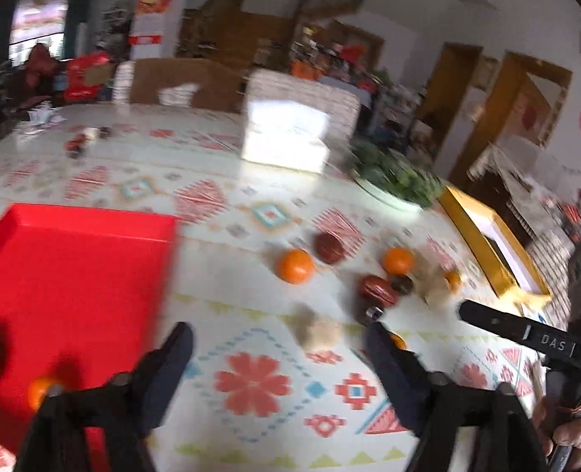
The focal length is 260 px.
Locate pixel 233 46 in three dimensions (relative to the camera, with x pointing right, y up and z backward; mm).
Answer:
(-739, 2635, -2832)

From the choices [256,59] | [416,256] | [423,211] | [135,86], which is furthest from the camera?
[256,59]

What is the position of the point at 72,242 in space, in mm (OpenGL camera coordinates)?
(-221, -2, -196)

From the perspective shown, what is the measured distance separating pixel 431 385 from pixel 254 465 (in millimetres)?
131

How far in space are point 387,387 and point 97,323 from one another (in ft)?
0.659

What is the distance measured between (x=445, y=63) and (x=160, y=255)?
4184 mm

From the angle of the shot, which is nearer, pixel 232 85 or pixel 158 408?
pixel 158 408

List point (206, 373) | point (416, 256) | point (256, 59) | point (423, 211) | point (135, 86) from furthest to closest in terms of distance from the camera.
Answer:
point (256, 59) → point (135, 86) → point (423, 211) → point (416, 256) → point (206, 373)

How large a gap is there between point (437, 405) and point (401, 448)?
15.3 centimetres

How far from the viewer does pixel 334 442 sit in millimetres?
139

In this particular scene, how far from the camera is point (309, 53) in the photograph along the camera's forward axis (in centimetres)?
222.3

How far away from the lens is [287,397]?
0.527 feet

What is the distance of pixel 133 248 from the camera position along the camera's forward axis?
217 millimetres

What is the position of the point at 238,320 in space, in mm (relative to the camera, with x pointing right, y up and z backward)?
(-42, -68, -199)

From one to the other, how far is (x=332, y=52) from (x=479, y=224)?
2815mm

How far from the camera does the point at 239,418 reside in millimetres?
140

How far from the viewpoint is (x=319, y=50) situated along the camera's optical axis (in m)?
2.372

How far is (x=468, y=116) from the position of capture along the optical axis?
2106 mm

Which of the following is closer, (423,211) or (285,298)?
(285,298)

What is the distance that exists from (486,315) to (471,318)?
0.015 metres

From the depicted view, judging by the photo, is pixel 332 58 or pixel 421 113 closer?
pixel 332 58

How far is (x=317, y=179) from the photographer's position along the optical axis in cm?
43.0

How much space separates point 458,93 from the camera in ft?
8.120
